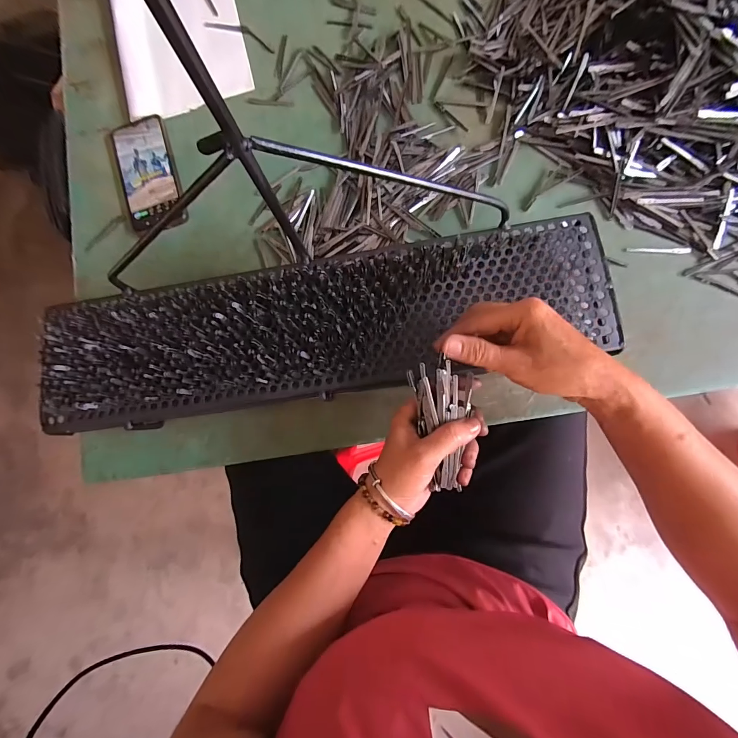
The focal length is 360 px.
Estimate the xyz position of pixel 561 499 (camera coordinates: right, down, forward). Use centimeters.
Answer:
(23.8, 16.1, 44.1)

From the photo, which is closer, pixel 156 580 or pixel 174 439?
pixel 174 439

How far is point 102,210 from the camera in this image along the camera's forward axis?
485mm

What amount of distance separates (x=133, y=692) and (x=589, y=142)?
1641 millimetres

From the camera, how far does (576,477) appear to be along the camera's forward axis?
454 mm

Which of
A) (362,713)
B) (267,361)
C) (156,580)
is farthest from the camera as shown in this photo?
(156,580)

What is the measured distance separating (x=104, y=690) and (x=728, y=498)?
1.546 meters

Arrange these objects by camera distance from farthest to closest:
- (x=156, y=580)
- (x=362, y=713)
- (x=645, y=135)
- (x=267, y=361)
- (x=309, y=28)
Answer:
(x=156, y=580), (x=309, y=28), (x=645, y=135), (x=267, y=361), (x=362, y=713)

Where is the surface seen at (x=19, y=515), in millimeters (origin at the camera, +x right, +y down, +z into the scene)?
(-1077, 453, 1101)

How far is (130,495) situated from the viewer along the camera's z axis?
103.7 centimetres

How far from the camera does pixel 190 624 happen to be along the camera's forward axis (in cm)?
104.5

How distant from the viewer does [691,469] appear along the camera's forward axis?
0.249 meters

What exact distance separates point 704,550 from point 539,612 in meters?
0.154

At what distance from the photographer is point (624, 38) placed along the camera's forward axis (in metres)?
0.411

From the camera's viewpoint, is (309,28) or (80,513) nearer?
(309,28)

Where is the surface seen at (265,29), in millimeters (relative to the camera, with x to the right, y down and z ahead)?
(-146, -480, 504)

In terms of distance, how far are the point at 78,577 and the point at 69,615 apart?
0.403ft

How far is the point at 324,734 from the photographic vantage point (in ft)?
0.666

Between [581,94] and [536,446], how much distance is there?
421 millimetres

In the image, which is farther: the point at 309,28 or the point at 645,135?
the point at 309,28

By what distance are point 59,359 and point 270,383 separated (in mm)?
224

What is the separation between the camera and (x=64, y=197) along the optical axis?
19.60 inches

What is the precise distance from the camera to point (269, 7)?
510 millimetres
